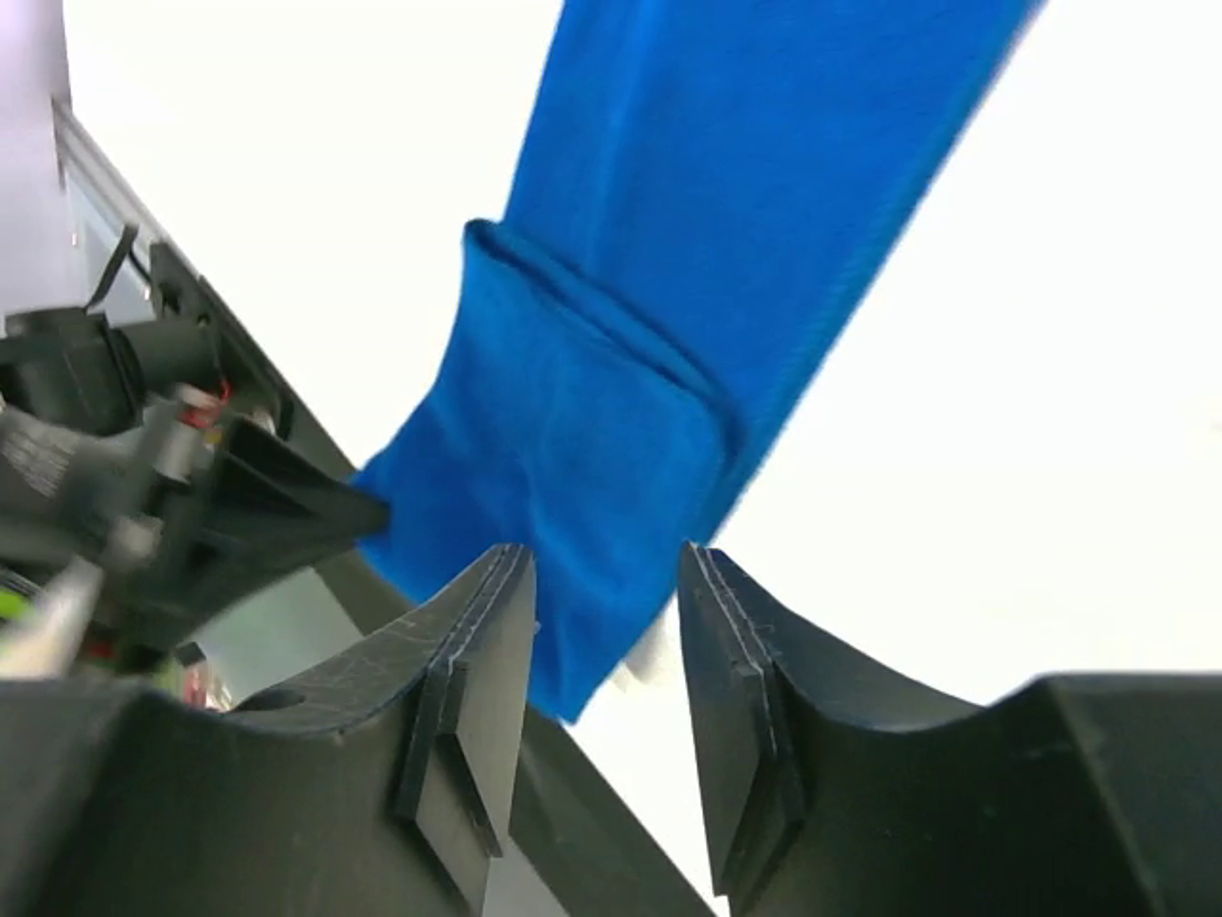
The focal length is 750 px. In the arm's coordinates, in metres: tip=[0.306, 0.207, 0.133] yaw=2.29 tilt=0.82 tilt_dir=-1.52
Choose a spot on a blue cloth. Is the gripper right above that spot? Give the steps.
Blue cloth: at (732, 157)
Where the gripper would land: (859, 394)
Offset right in the image ≈ -0.051 m
Offset up in the image ≈ 0.071 m
Image right, in the arm's axes = (cos(yaw), sin(yaw)) = (cos(2.29), sin(2.29)) = (-0.659, 0.752)
Image up, in the arm's axes = (-sin(yaw), cos(yaw)) = (-0.752, -0.659)
Move = offset right × image right + offset up × image up = -0.051 × (-0.659, 0.752) + 0.071 × (-0.752, -0.659) = (-0.020, -0.085) m
Target = tip + move = (0.306, 0.207) + (-0.020, -0.085) = (0.286, 0.122) m
Length of the move = √((-0.020)² + (-0.085)²) = 0.087 m
Lined up (within 0.02 m)? 0.087 ≥ 0.02, so no
